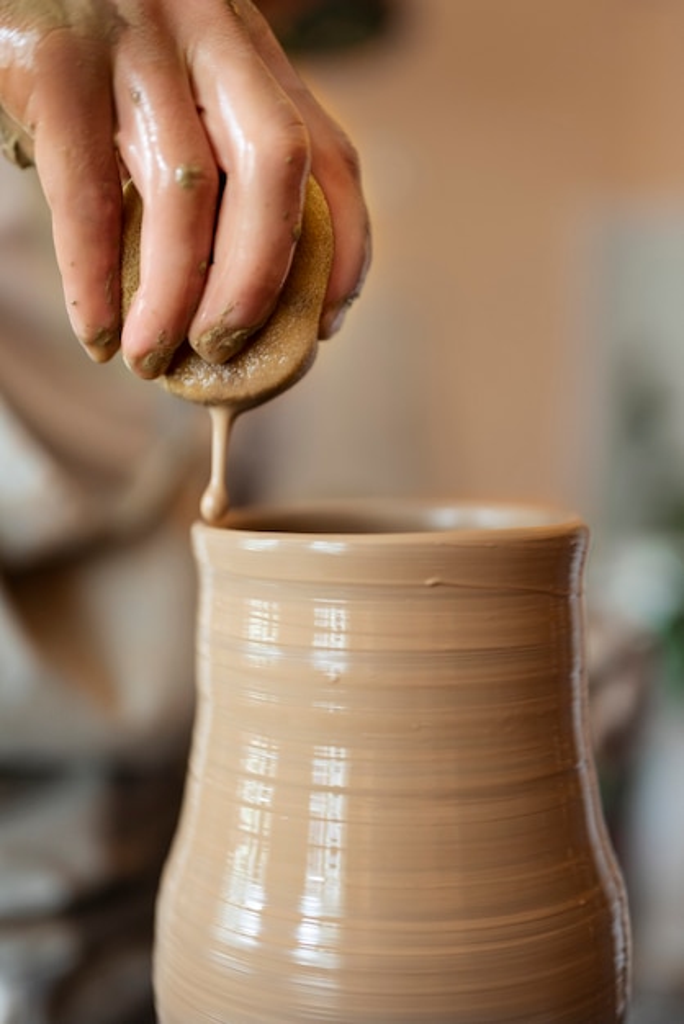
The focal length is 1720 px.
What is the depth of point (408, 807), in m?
0.445
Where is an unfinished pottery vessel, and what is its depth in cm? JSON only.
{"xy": [391, 779], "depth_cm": 44.6}
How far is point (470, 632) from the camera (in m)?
0.447
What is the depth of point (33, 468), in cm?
66.0
